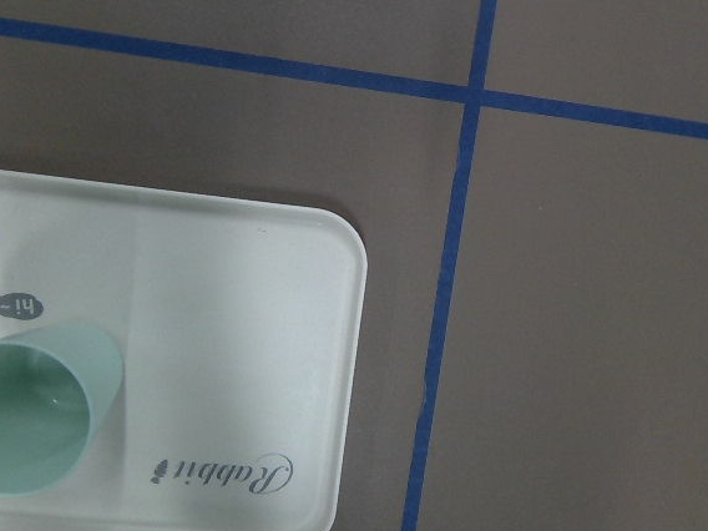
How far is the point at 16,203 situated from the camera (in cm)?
33.7

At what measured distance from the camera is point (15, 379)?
33.5 cm

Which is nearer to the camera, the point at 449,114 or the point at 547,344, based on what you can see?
the point at 449,114

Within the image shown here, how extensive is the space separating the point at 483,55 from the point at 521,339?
0.599 ft

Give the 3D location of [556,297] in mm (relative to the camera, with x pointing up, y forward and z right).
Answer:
(-21, 378, 132)

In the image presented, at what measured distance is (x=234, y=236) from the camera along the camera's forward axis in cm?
35.1

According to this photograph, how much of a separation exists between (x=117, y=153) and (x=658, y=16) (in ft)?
1.128

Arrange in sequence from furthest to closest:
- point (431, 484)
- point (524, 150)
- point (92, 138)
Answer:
point (431, 484) > point (524, 150) > point (92, 138)

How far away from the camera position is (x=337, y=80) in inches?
13.63

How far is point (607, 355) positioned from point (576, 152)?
13.7 centimetres

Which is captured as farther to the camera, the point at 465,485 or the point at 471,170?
the point at 465,485

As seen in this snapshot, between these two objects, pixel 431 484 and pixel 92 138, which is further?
pixel 431 484

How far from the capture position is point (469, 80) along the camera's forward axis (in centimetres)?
35.4

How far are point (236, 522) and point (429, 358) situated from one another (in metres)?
0.164

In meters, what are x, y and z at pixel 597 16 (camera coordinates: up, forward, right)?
(0.154, 0.355, 0.151)

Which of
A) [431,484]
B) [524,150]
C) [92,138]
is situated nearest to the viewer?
[92,138]

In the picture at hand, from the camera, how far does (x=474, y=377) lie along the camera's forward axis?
38.0 cm

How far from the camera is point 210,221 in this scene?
348 millimetres

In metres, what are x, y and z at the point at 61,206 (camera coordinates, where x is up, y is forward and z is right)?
(0.035, 0.339, -0.174)

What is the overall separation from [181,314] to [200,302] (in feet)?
0.046

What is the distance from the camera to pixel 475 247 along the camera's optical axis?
1.208ft

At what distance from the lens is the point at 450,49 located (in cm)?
35.0

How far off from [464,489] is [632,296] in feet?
0.560
